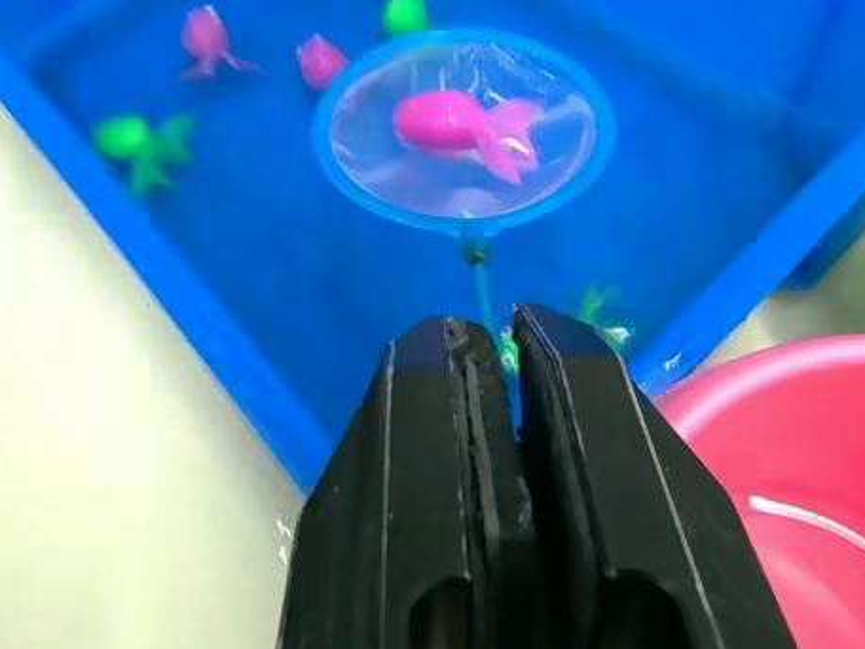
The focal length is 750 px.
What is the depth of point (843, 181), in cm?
16.5
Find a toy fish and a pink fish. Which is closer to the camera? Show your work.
Toy fish: at (126, 139), depth ≈ 25.3 cm
Pink fish: at (442, 122), depth ≈ 19.6 cm
Depths: 19.6 < 25.3
Answer: pink fish
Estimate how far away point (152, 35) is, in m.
0.292
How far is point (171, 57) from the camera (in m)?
0.285
